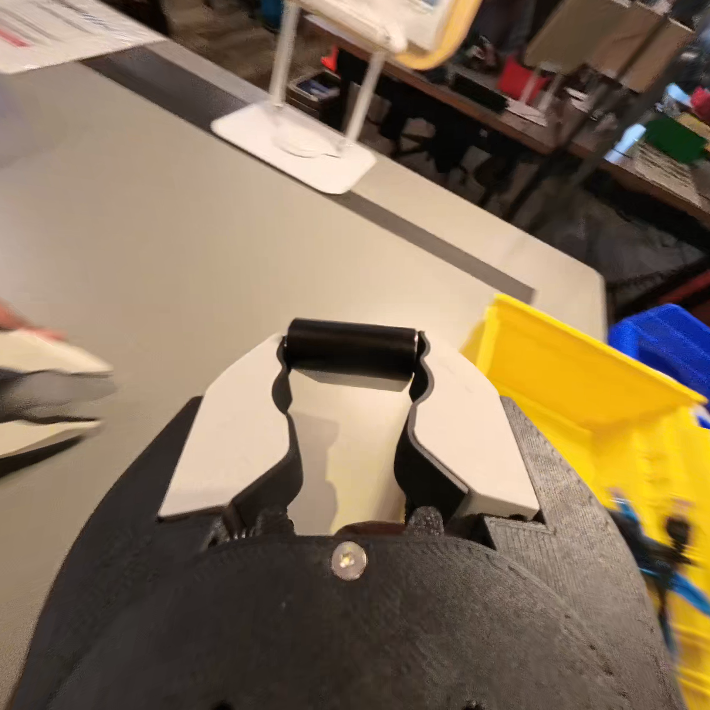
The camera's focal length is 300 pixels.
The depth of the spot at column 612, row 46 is one hundred twenty-seven centimetres.
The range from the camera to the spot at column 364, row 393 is thirty-one centimetres.
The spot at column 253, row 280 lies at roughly thirty-four centimetres from the camera.
